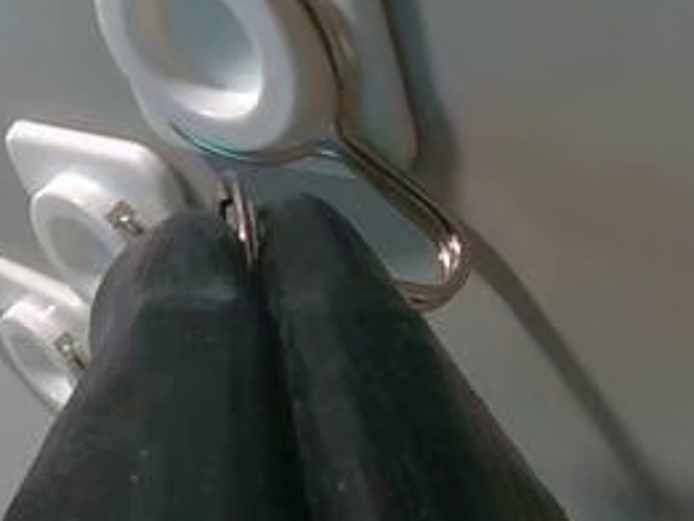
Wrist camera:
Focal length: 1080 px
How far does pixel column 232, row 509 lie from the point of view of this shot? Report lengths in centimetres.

6.1 centimetres

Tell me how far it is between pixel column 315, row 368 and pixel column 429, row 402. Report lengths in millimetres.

8 millimetres

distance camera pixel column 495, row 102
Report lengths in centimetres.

10.5 centimetres

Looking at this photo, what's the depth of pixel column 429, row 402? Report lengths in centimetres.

6.9 centimetres

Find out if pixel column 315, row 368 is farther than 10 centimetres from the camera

no

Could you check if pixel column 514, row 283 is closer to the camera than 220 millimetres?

yes

